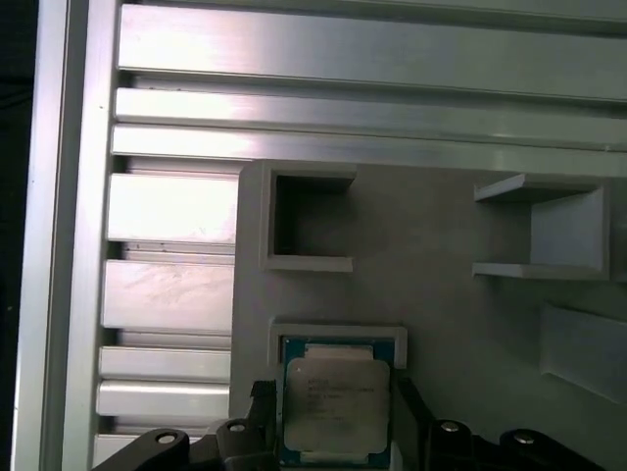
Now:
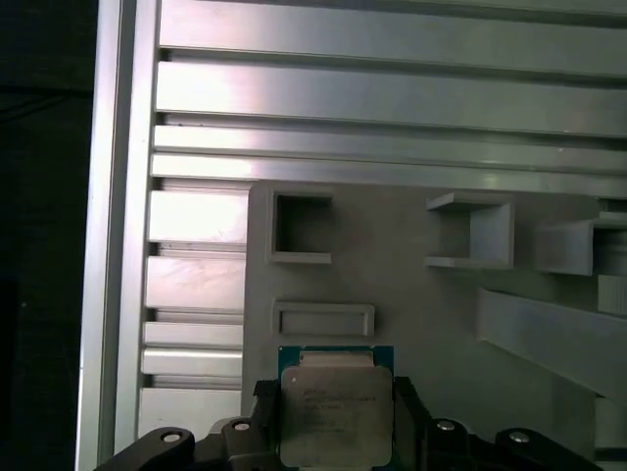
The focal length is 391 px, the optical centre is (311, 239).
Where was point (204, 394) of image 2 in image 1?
hidden
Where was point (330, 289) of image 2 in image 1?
[347, 305]
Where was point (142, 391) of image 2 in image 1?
[97, 437]
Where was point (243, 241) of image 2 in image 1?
[231, 241]
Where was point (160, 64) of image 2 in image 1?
[123, 7]
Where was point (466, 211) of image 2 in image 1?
[527, 203]
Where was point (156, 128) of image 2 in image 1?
[118, 91]
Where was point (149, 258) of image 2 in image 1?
[107, 262]
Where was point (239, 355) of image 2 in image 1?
[225, 391]
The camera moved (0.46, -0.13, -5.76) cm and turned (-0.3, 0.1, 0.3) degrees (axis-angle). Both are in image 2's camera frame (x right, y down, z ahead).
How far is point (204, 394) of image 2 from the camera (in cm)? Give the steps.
Same point in image 1: hidden, so can't triangulate
Depth: about 23.5 cm
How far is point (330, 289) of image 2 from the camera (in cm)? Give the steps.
Same point in image 1: (347, 305)
Lens distortion: small
Corrected for the turn = (347, 305) rotated by (0.3, -0.1, -0.3) degrees = (347, 303)
Disparity in x = 347 - 330 = 17 px
Pixels from centre = 347 - 311 = 36 px
Depth = (focal length * move right - pixels from centre * move ahead) / disparity = (391 * 0.46 - 36 * (-5.76)) / 17 = (179.86 - (-207.36)) / 17 = 387.22 / 17 = 22.8 cm
